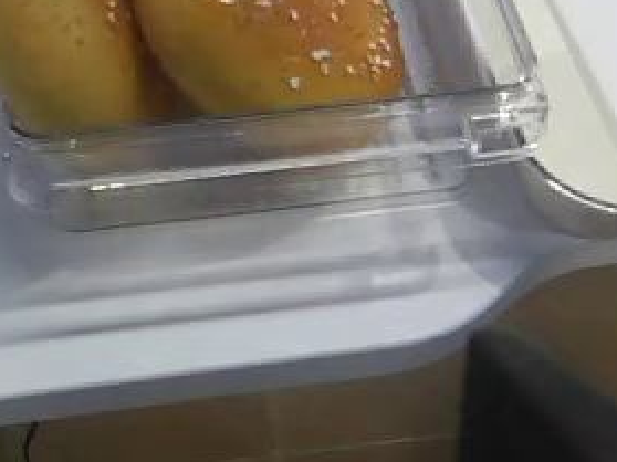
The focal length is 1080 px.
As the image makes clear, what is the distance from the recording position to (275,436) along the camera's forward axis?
1176 millimetres

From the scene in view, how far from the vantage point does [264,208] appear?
0.292m

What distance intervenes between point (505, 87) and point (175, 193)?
3.47 inches

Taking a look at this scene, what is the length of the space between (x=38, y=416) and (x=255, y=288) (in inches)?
2.68

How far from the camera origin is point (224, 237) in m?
0.305

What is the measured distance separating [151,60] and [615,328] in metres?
1.097

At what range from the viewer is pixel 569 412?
10.2 centimetres

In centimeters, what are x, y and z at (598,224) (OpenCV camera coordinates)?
(7.5, -0.2, 29.5)

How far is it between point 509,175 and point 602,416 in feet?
0.726

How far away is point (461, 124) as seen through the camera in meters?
0.282

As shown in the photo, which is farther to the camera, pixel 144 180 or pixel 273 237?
pixel 273 237

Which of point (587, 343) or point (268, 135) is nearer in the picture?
point (268, 135)

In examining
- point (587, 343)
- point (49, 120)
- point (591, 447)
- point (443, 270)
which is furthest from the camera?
point (587, 343)

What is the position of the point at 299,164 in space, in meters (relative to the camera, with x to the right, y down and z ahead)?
(-0.002, -0.017, 0.277)

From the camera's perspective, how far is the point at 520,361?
0.373 ft

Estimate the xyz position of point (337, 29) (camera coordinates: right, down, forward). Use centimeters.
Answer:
(0.7, -5.2, 28.2)

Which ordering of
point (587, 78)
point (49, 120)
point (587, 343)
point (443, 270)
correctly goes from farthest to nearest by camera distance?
point (587, 343) > point (587, 78) > point (443, 270) > point (49, 120)

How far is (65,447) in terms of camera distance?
115.1 centimetres

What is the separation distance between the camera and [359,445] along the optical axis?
1177 mm

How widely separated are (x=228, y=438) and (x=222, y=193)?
0.924 m

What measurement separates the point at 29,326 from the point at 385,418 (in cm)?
93.8

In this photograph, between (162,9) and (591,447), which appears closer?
(591,447)

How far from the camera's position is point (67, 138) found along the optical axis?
0.260 meters
